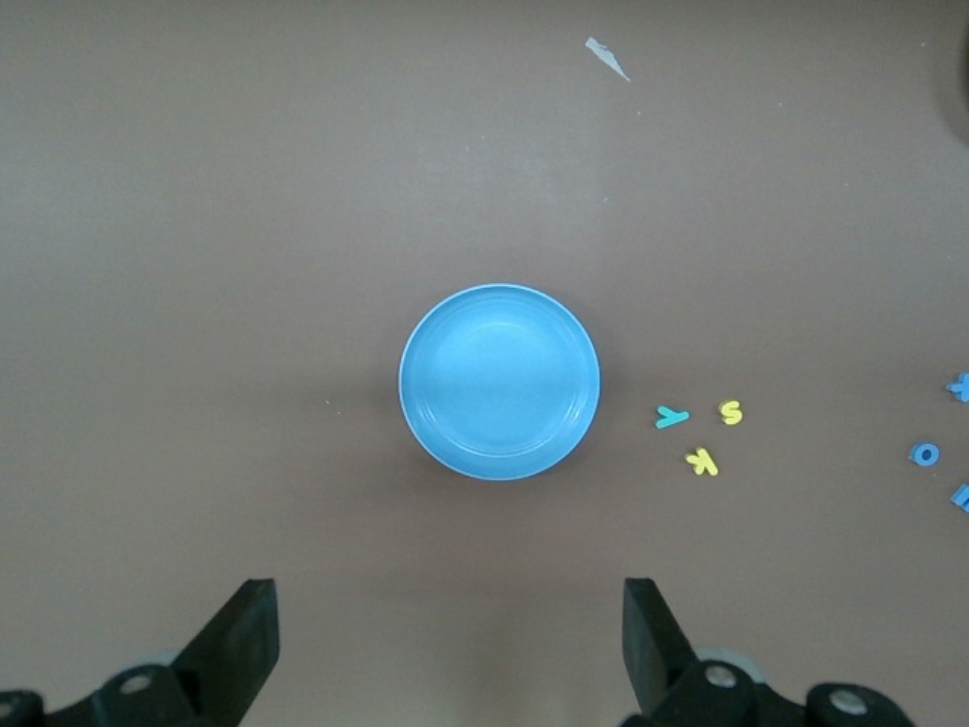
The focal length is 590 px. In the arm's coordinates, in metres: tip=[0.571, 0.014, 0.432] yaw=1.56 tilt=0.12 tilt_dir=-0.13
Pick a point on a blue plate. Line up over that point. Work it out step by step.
Blue plate: pixel (500, 364)
Going straight down, the gripper lands at: (484, 342)
Gap right in the picture: about 0.015 m
Gap up in the picture: about -0.023 m
Picture right, in the arm's axes = (cos(yaw), sin(yaw)) = (cos(1.56), sin(1.56)) = (0.011, 1.000)
Picture up, in the arm's axes = (-sin(yaw), cos(yaw)) = (-1.000, 0.011)
Move = gap right * picture right + gap up * picture up = 0.015 * (0.011, 1.000) + (-0.023) * (-1.000, 0.011) = (0.023, 0.015) m
New position = tip + move = (0.571, 0.014) + (0.023, 0.015) = (0.594, 0.029) m
Distance to move = sqrt(0.023^2 + 0.015^2) = 0.027 m
Lined up before moving (within 0.02 m)? 0.027 >= 0.02, so no
